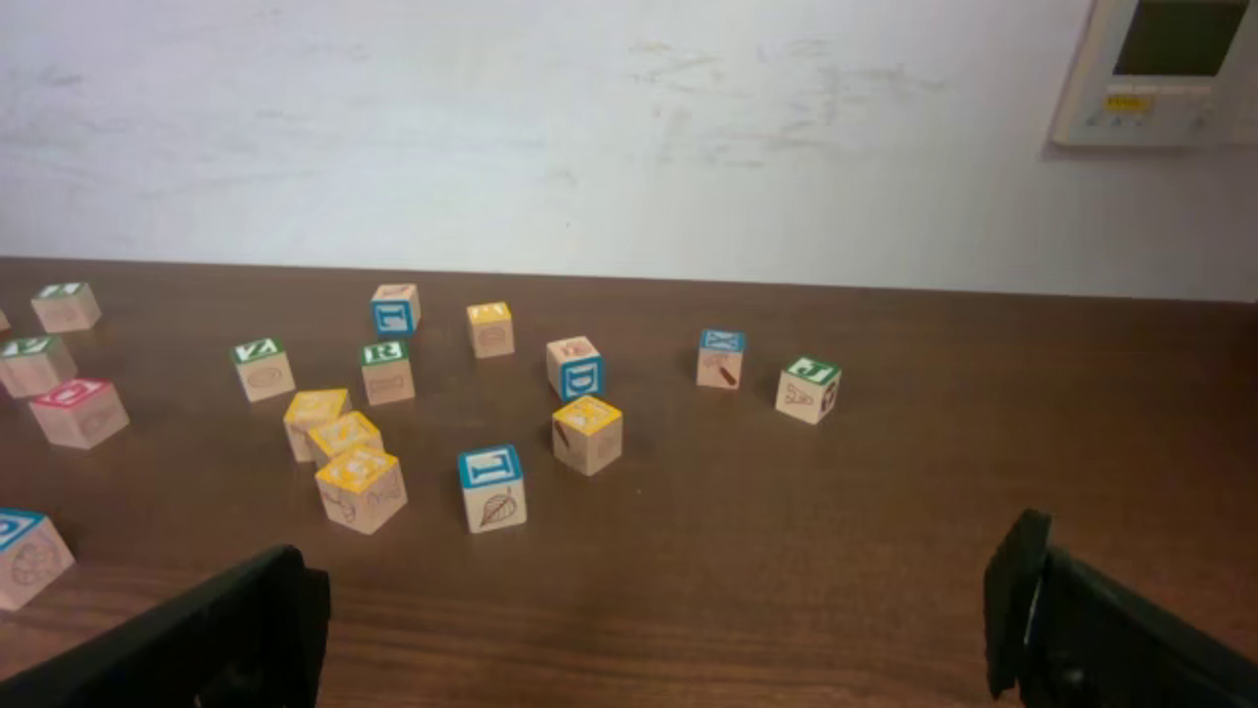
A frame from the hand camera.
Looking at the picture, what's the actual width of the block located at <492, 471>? 2.8 cm
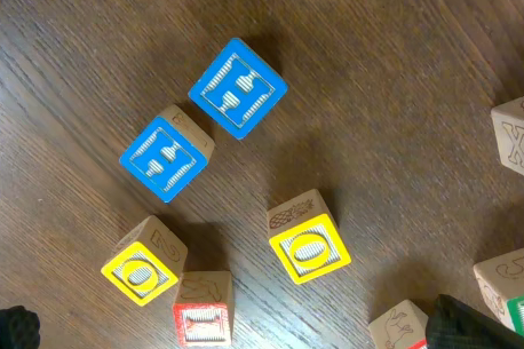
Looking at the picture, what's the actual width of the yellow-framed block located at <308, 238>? 2.9 cm
